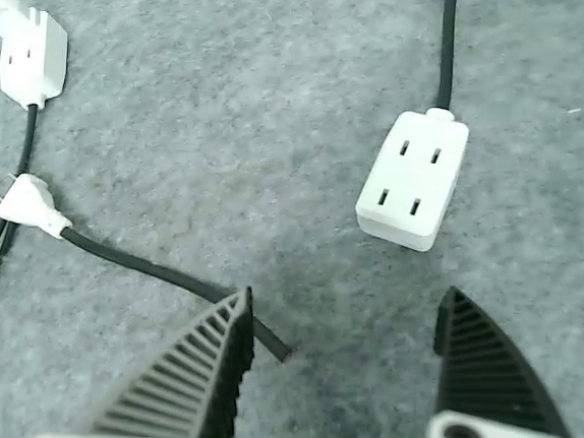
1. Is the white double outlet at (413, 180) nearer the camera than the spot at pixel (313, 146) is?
Yes.
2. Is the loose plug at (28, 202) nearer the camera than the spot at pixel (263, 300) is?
No.
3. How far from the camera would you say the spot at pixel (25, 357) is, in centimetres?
18.3 centimetres.
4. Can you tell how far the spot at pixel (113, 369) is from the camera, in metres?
0.171 metres.
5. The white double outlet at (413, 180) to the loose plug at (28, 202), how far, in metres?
0.156 metres.
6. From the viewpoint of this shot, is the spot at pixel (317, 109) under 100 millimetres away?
No.
